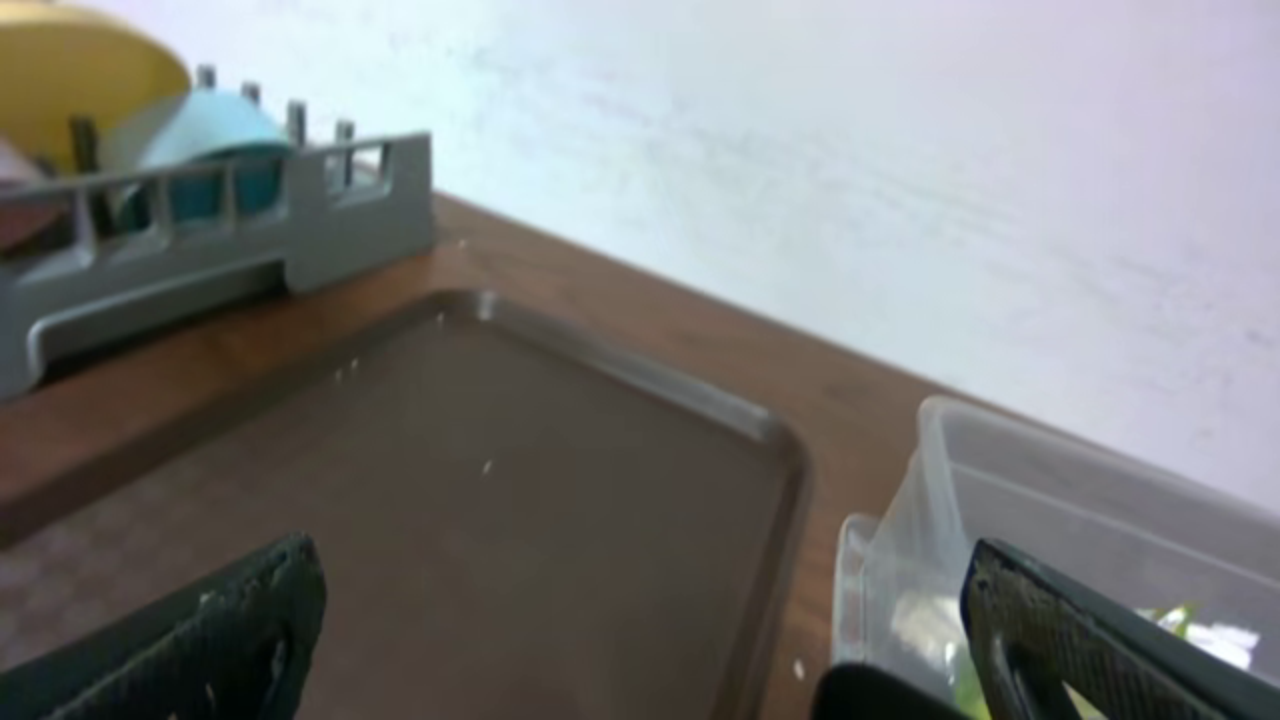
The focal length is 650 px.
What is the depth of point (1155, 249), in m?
0.490
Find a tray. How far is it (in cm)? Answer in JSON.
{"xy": [545, 497], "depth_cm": 34.5}
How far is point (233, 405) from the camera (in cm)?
34.7
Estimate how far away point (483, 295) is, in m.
0.490
